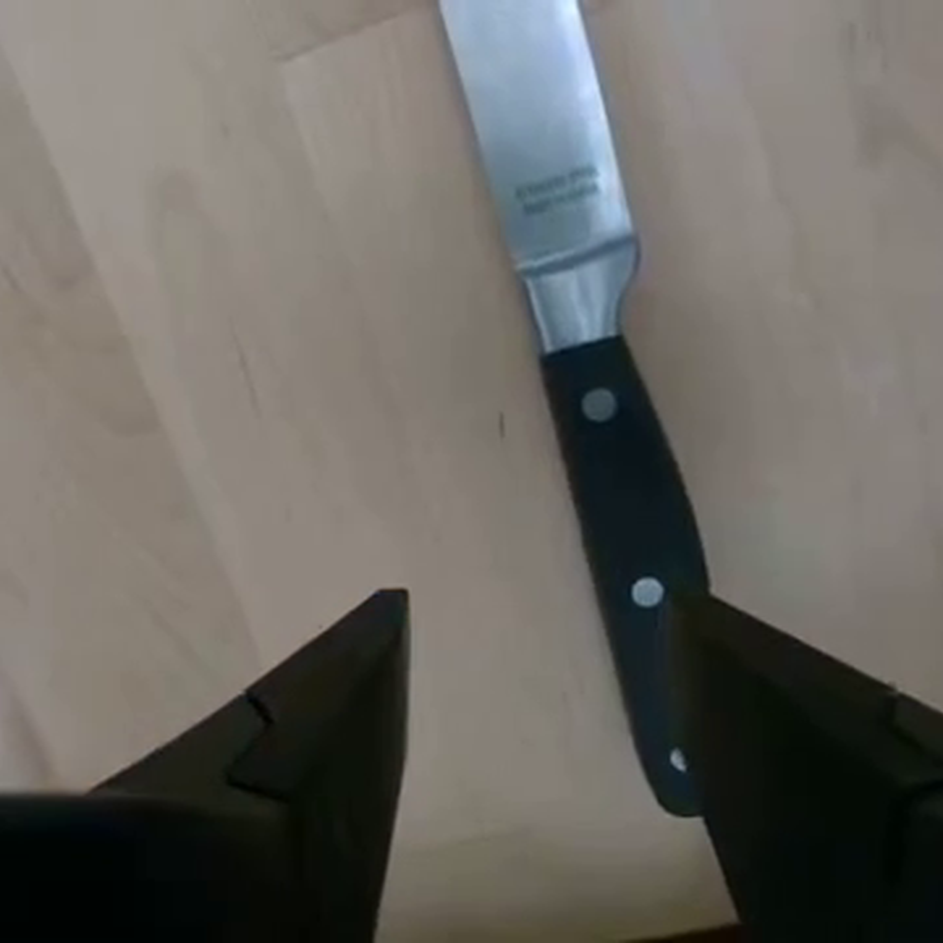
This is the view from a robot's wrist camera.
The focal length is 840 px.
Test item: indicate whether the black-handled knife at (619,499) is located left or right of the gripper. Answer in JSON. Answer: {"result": "right"}
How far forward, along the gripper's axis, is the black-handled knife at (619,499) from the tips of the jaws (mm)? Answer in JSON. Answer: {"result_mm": 48}
